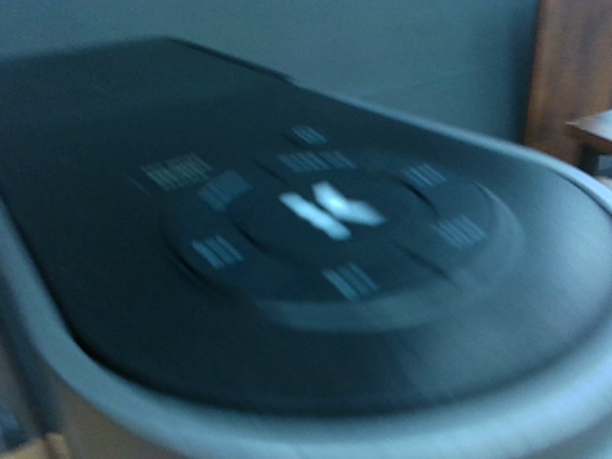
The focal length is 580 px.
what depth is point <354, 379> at Around 7.8 centimetres.
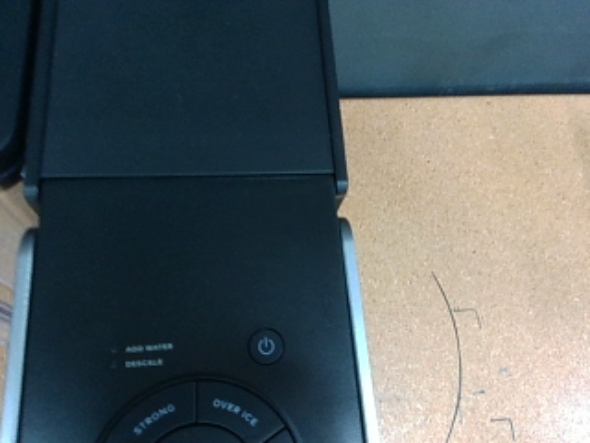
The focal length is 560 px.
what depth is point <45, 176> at Around 20.6 centimetres.
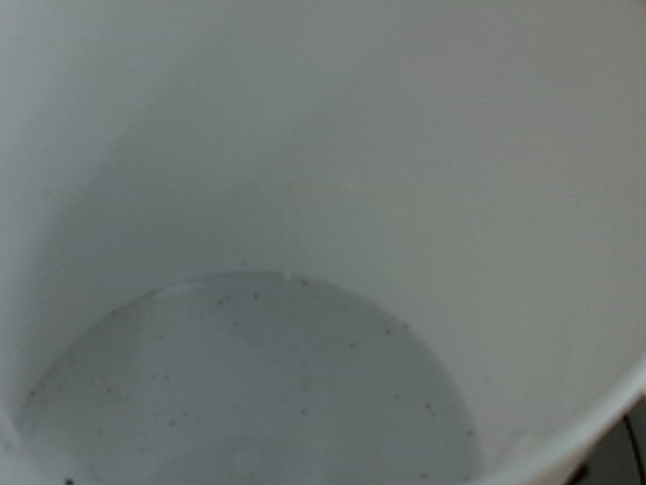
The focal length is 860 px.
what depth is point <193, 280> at Around 14.9 centimetres.
